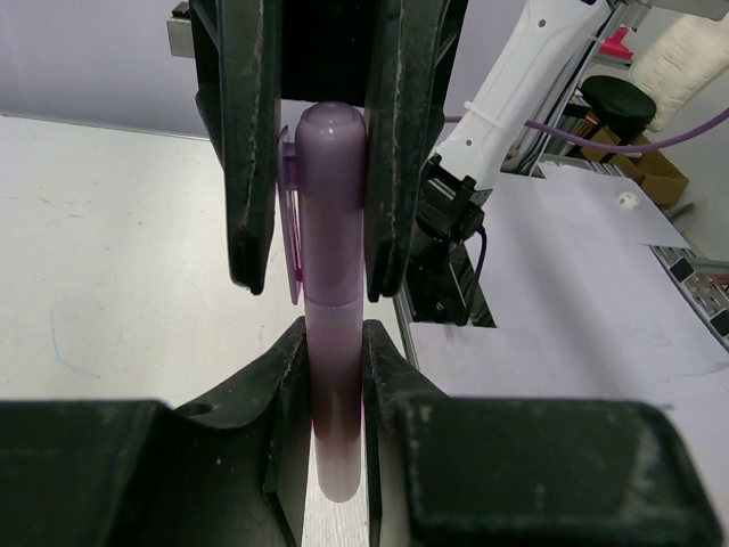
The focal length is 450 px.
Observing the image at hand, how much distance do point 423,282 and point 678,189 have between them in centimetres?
219.4

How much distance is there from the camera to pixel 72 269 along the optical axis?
46.4 centimetres

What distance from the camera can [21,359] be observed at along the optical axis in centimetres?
39.0

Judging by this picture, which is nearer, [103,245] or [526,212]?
[103,245]

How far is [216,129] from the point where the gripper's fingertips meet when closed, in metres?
0.072

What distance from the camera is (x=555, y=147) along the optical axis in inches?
35.92

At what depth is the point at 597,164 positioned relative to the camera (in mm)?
947

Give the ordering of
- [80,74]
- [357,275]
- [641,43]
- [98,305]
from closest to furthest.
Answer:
1. [357,275]
2. [98,305]
3. [80,74]
4. [641,43]

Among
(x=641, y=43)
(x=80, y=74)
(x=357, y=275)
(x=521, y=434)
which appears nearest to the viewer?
(x=521, y=434)

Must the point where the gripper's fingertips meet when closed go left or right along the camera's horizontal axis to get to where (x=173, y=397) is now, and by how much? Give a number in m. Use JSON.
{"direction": "left", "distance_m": 0.159}

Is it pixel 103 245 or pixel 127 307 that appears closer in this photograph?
pixel 127 307

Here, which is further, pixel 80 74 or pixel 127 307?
pixel 80 74

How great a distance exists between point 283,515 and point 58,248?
51.4cm

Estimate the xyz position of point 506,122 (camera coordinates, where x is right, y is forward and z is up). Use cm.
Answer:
(14.7, 43.6, 15.2)

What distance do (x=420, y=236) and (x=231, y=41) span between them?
48.8 cm

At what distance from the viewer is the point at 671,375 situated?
1.907 ft

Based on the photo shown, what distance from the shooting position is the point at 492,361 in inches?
20.60

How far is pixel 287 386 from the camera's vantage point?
8.9cm

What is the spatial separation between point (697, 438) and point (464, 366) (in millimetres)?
292

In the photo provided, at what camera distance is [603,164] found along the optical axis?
958mm

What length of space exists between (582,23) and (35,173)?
24.26 inches

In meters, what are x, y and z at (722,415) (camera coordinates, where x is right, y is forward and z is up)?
(0.460, 0.555, -0.173)

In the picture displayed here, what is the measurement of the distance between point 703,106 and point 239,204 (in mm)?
2567

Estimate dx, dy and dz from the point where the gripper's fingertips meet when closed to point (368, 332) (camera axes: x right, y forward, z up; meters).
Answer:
(0.009, -0.024, 0.001)

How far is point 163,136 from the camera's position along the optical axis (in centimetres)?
65.2

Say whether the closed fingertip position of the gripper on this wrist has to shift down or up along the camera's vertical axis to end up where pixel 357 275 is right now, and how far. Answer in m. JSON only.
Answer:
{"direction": "up", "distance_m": 0.017}

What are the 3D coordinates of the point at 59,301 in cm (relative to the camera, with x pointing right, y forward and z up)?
(-29.2, 43.6, -2.3)
